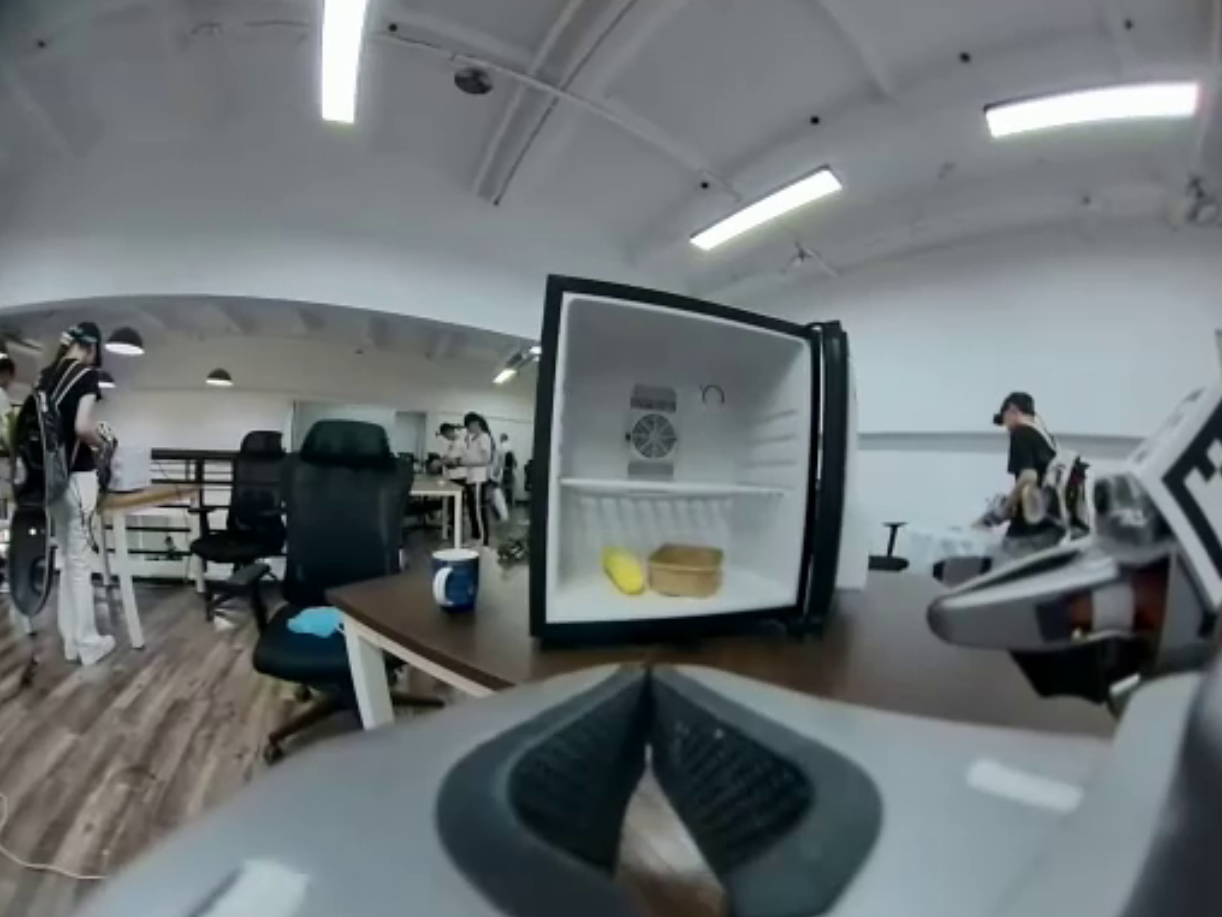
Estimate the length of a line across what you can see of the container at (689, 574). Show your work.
Physical size ≈ 10.8 cm
Edges: (648, 571), (720, 571)
Apparent size = 720 - 648 = 72 px
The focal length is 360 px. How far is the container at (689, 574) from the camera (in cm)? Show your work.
Distance from the camera = focal length × physical size / apparent size = 360 × 10.8 / 72 = 54.0 cm
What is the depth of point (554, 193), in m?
2.73
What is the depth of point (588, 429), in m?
0.65
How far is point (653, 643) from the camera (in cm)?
48.9
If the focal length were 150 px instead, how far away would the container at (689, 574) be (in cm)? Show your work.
Distance from the camera = focal length × physical size / apparent size = 150 × 10.8 / 72 = 22.5 cm
